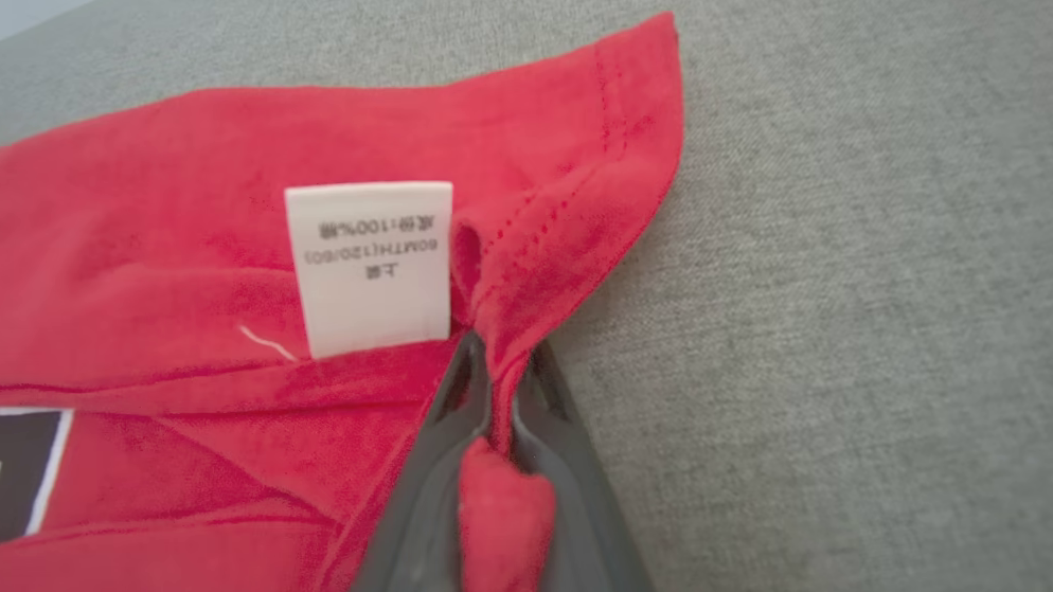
To move the red cloth garment @ <118, 473> to the centre of the picture, should it be slid right or left?
Options: left | right
right
If the image is split into two equal columns numbered 0 and 1 from the right, which holds the red cloth garment @ <118, 473>, column 0 or column 1?
Options: column 1 | column 0
column 1
